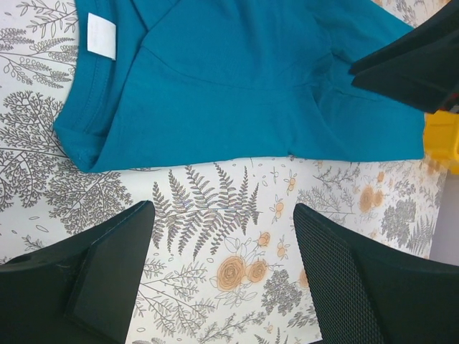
The teal-blue t-shirt at pixel <212, 80> and the label at pixel <101, 29> differ in depth, and the closer of them is the label.
The real width of the label at pixel <101, 29> is roughly 0.8 inches.
The label at pixel <101, 29> lies at a distance from the teal-blue t-shirt at pixel <212, 80> of about 4.0 inches.
